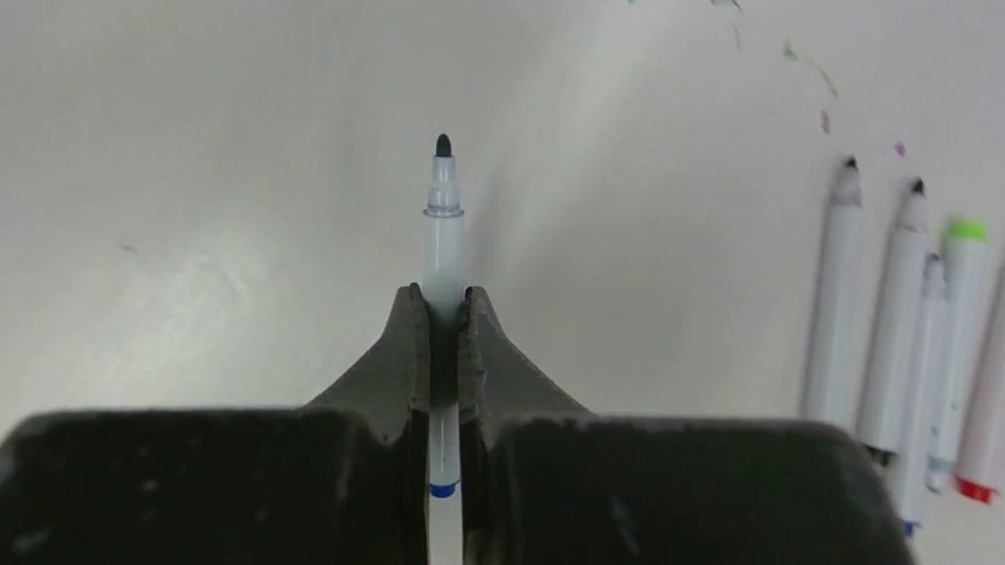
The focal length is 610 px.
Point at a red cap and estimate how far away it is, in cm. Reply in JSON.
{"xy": [973, 491], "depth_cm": 18.2}
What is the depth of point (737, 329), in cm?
18.2
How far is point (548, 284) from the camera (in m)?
0.177
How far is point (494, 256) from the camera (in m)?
0.176
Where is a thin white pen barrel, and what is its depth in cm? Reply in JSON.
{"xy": [965, 256], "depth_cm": 18.5}
